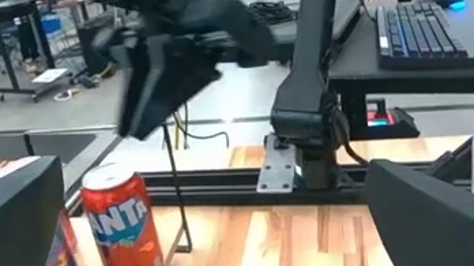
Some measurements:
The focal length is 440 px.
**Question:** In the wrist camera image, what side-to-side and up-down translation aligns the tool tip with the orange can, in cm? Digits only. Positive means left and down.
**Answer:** 6.5, 23.0

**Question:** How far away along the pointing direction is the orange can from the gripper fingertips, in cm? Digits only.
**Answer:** 27.3

